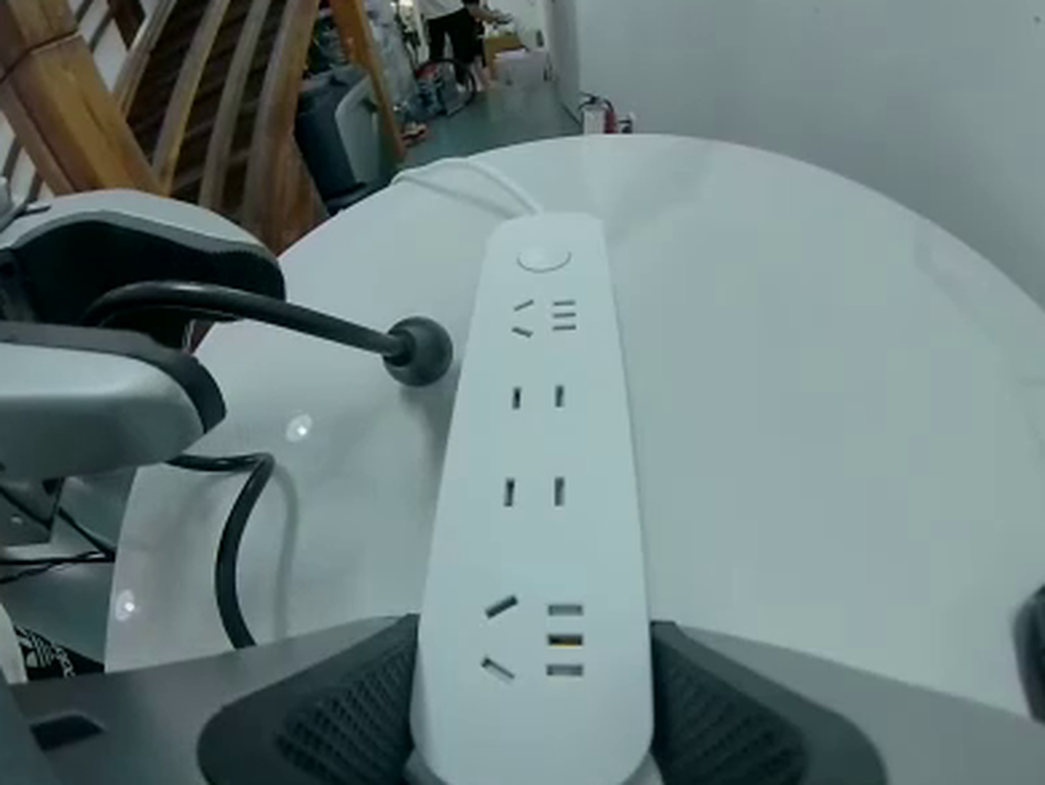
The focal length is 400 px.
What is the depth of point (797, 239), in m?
0.207
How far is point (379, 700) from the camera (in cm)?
6.9
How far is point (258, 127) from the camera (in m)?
1.131
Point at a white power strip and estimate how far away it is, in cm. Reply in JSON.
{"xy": [534, 628], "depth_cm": 8.4}
